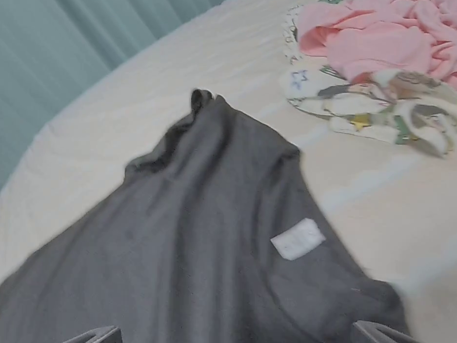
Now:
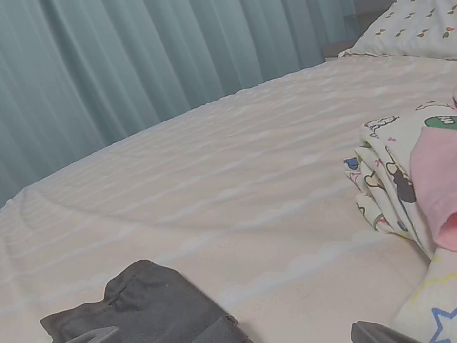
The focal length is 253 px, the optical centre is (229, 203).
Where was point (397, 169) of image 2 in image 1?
[296, 27]
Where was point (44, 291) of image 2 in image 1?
[101, 150]
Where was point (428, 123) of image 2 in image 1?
[319, 2]
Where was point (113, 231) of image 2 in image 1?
[142, 107]
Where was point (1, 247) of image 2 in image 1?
[48, 157]
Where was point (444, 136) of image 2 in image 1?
[313, 5]
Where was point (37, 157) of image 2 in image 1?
[49, 97]
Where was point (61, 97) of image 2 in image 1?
[61, 38]
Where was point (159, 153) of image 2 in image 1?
[163, 60]
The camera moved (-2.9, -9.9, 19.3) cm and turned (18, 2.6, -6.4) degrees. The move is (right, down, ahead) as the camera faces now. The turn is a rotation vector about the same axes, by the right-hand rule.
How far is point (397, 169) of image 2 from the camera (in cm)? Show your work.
Same point in image 1: (296, 27)
Lens distortion: too large to triangulate
Estimated depth ≈ 16.7 cm
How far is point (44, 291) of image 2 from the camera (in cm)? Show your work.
Same point in image 1: (101, 150)
Lens distortion: too large to triangulate
Estimated depth ≈ 27.1 cm
